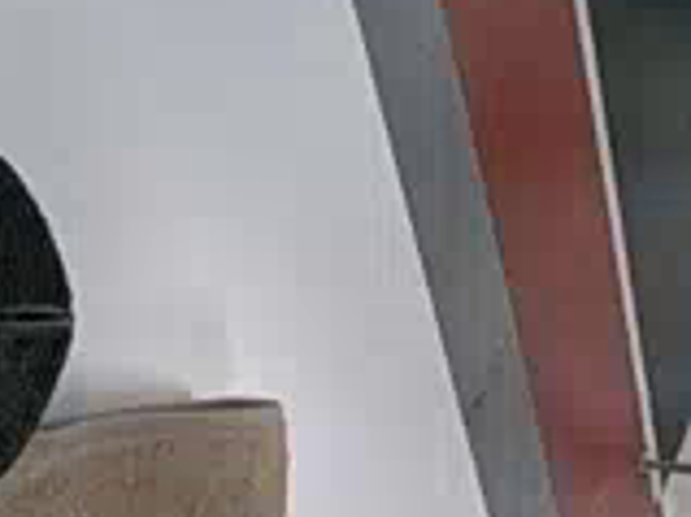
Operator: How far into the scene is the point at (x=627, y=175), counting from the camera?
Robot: ~342.5 cm
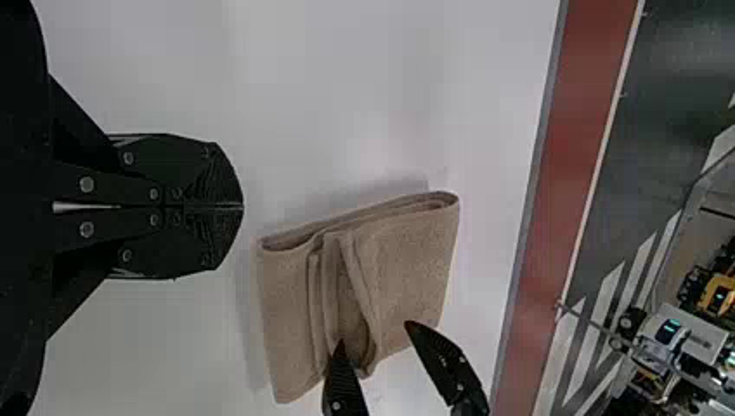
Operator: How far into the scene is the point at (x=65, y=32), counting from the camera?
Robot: ~19.8 cm
